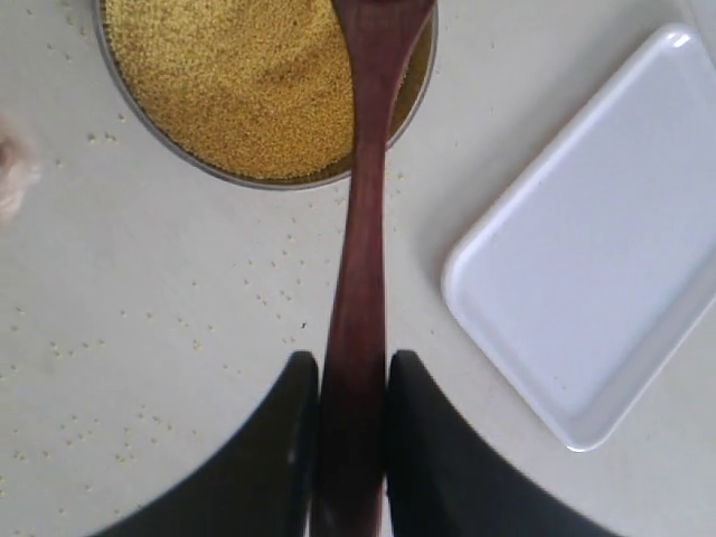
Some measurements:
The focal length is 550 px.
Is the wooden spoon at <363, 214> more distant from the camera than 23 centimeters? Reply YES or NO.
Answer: NO
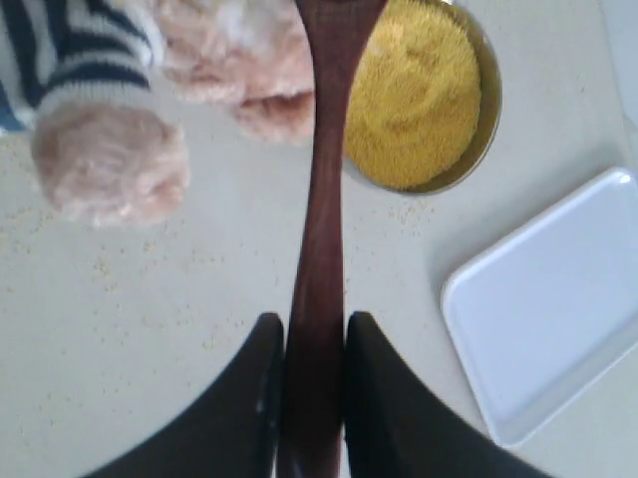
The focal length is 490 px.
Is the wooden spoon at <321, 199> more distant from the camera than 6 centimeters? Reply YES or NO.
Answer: YES
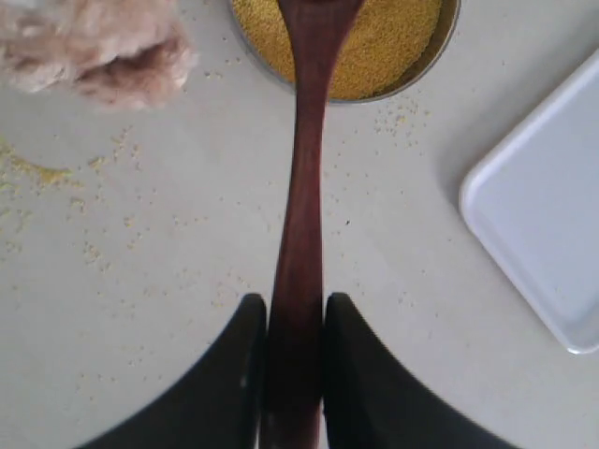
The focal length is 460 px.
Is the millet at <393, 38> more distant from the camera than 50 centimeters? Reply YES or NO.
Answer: NO
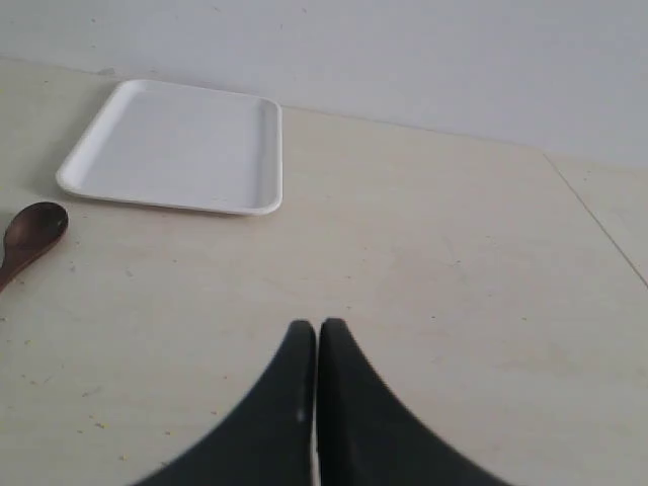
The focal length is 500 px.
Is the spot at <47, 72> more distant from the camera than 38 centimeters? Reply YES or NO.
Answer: YES
